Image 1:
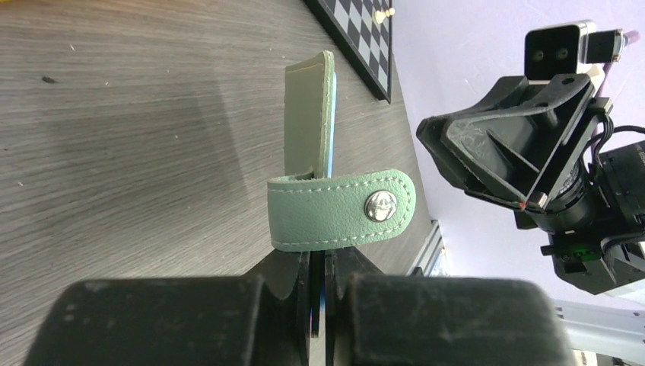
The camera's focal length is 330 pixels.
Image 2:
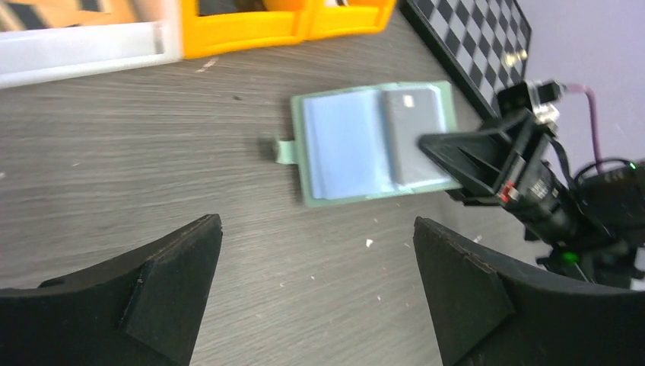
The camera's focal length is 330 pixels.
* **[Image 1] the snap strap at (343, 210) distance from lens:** 9.0 cm.
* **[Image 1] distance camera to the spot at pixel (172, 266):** 22.5 cm.
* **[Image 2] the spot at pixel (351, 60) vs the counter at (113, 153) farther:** The spot at pixel (351, 60).
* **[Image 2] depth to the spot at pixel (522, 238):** 59.6 cm.
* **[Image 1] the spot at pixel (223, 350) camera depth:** 3.2 cm.
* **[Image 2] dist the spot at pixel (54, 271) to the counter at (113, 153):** 8.3 cm.
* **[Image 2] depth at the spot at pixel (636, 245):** 30.5 cm.
